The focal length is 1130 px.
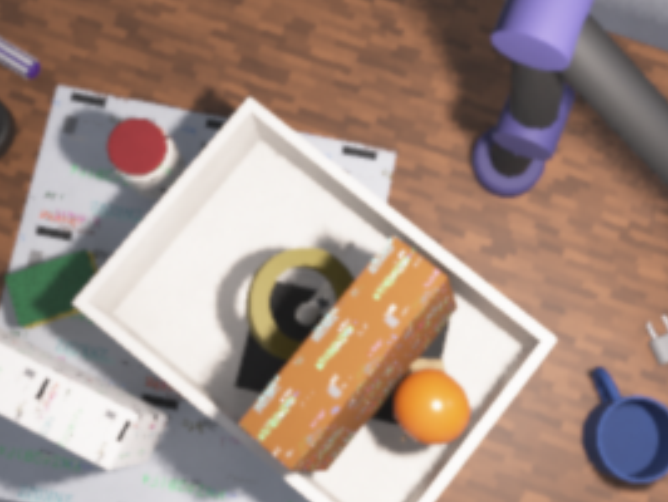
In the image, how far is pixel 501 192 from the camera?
1.18 meters

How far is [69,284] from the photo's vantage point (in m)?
1.18

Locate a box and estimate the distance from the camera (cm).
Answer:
(1, 372), 101.0 cm

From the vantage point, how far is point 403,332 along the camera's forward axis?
962mm

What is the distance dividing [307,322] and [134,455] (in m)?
0.21

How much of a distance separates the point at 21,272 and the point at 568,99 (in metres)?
0.58

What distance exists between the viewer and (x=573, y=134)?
1.22 m

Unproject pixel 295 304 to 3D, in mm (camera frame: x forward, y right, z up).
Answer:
(1163, -39, -55)

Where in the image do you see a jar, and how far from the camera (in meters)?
(144, 156), 1.104 meters

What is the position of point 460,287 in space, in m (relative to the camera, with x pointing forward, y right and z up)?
(1.135, 0.129, -0.037)

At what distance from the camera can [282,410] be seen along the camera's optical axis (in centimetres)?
96.6

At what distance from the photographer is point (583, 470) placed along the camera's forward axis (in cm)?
116.6

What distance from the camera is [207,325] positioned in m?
1.19

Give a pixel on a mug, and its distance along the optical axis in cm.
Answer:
[629,435], 116.6 cm

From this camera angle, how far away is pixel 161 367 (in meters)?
1.07
